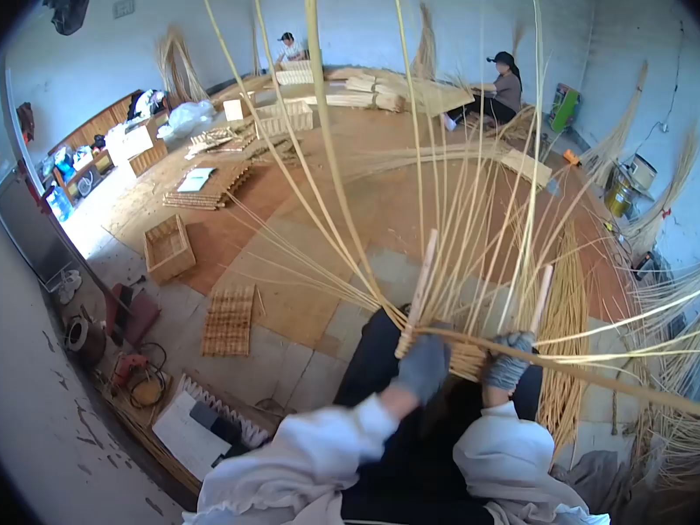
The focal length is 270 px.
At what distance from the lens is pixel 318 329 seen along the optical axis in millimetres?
1040

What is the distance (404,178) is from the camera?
175.7 centimetres

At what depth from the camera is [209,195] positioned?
156.2cm

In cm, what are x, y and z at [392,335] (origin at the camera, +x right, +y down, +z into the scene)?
(7.9, 13.8, 49.2)

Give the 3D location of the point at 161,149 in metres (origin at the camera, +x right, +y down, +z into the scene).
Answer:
(-2.137, -1.261, 2.279)

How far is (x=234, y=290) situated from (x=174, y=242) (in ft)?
2.18

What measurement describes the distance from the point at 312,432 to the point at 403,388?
0.14m

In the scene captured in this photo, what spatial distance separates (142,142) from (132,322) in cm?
217.1

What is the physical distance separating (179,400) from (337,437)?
1.812 feet

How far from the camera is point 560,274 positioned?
1.18 m

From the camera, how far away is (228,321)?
41.88 inches

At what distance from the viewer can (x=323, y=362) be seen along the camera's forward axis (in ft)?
3.13

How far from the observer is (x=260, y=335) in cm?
103.6

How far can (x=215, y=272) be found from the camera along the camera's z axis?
1.25m

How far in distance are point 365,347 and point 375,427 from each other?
0.21 metres

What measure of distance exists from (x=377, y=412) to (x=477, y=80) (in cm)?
315.5

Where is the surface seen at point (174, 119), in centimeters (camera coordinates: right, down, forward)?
(-258.1, -205.8, 287.6)

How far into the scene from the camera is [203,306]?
1106mm
